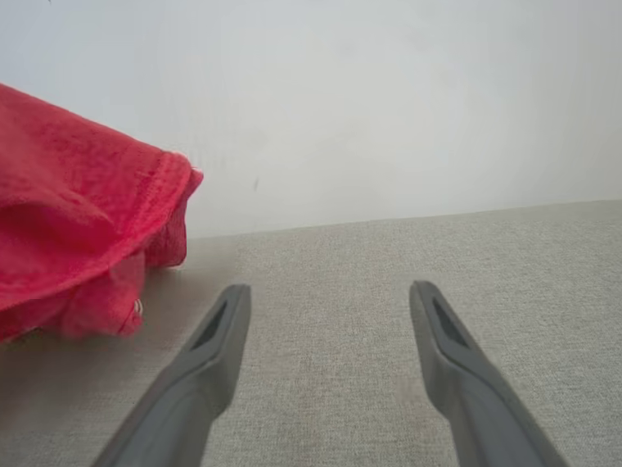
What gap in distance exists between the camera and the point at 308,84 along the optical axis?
510 mm

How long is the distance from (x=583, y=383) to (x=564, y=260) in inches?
4.90

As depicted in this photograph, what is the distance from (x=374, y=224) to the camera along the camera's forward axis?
0.397m

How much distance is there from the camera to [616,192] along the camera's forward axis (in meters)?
0.516

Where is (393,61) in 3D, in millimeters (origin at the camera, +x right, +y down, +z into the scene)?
(98, -202, 490)

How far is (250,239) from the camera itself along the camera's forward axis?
1.277ft

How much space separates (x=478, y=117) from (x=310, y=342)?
40.1cm

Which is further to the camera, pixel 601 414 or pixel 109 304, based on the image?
pixel 109 304

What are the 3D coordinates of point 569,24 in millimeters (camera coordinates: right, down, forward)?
(295, -240, 455)

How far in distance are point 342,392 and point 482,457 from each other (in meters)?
0.143

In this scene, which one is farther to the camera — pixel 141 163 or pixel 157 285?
pixel 157 285

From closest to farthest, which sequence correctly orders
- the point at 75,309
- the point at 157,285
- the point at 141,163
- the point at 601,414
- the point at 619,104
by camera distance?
the point at 601,414 → the point at 75,309 → the point at 141,163 → the point at 157,285 → the point at 619,104

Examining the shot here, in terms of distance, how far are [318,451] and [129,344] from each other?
14.7 cm

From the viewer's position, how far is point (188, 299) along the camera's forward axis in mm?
295

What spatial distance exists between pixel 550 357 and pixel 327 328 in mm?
127

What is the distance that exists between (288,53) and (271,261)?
0.285 metres

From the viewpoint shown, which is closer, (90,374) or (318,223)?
(90,374)

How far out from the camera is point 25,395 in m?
0.225

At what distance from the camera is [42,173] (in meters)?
0.218

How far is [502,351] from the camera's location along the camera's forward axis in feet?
0.674

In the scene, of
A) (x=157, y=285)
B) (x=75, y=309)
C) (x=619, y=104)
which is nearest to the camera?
(x=75, y=309)

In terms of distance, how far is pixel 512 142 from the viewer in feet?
1.670

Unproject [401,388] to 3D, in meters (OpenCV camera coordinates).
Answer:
(0.046, 0.079, 0.193)
